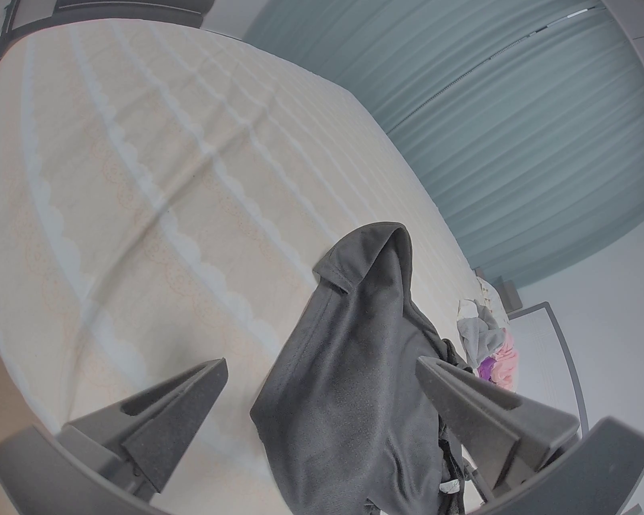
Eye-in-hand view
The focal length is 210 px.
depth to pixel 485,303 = 105.5 cm
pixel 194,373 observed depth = 7.2 cm
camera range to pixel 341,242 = 21.6 cm
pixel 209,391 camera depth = 7.4 cm
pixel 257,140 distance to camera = 24.0 cm
